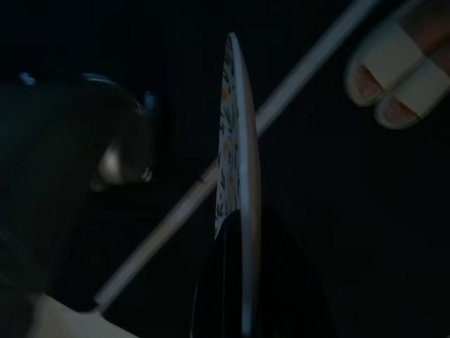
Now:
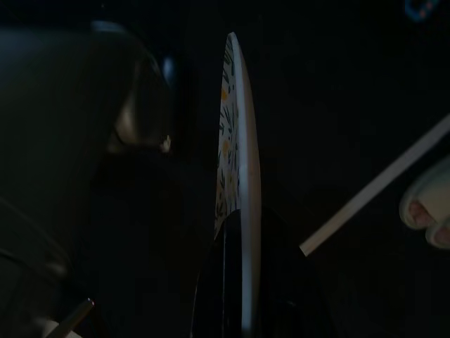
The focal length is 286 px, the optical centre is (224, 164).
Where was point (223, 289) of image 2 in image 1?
on the gripper
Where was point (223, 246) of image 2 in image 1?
on the gripper
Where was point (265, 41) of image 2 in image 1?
out of view
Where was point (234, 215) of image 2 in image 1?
on the gripper
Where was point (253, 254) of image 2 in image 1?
on the gripper
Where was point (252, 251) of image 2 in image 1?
on the gripper
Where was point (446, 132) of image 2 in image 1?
out of view
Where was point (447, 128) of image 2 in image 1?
out of view
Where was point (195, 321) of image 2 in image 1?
on the gripper
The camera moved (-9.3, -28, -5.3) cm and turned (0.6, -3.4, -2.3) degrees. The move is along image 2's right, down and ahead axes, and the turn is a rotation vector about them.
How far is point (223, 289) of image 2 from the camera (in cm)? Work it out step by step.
Match in image 1: it moves with the camera, so can't triangulate
Depth by eye ~ 6.6 cm
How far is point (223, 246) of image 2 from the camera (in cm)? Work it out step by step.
Match in image 1: it moves with the camera, so can't triangulate
Depth by eye ~ 7.3 cm
